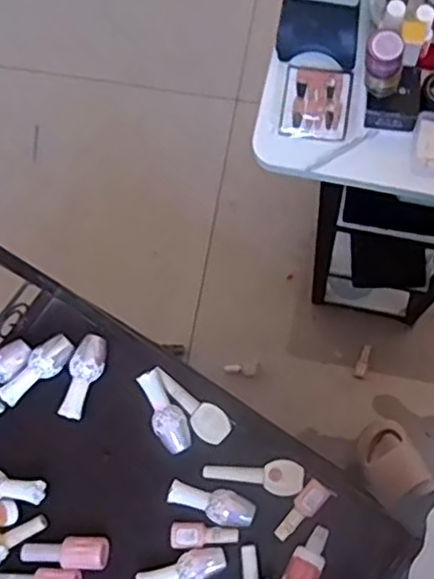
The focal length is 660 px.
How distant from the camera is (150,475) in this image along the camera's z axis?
733 millimetres

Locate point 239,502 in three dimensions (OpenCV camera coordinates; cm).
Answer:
(2.5, 22.5, 69.2)

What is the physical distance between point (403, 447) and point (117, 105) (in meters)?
0.936

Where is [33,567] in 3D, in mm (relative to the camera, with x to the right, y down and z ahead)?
(-186, 287, 700)

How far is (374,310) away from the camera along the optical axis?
1.323 meters

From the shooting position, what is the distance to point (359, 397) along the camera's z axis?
2130 millimetres

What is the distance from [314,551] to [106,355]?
30.7 cm

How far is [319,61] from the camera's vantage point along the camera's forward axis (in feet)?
2.267

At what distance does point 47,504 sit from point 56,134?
3.286 feet

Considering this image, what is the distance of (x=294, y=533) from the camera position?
2.252 feet

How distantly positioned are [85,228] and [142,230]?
0.380 ft

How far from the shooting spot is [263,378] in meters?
1.374

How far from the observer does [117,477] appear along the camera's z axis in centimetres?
72.9

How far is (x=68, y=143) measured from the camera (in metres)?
1.544

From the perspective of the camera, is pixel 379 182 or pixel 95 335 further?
pixel 95 335

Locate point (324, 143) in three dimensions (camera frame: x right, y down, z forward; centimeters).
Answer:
(11.0, -14.7, 67.1)

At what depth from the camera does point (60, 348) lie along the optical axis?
756 millimetres

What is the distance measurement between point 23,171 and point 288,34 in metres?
0.993

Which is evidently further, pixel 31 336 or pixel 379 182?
pixel 31 336

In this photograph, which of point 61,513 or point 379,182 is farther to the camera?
point 61,513

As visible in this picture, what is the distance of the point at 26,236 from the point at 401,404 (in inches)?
50.70
